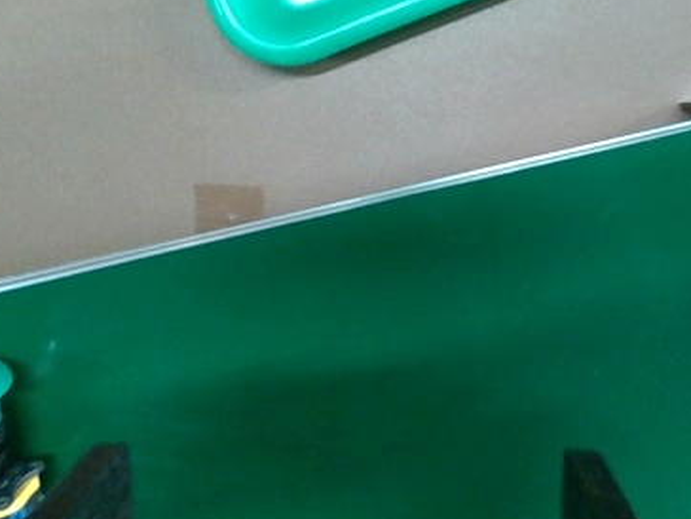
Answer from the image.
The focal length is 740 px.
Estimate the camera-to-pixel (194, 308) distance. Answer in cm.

roughly 24.6 centimeters

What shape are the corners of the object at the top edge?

The visible corner is rounded.

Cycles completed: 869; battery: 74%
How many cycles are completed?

869 cycles

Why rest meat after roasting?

Resting lets the juices redistribute so the meat stays moist when cut.

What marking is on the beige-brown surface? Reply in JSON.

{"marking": "darker brown rectangular patch"}

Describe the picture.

A wrist-camera view shows a dark green surface with a pale metallic edge, a beige-brown area beyond it with part of a bright green item, and dark gripper tips at the bottom.

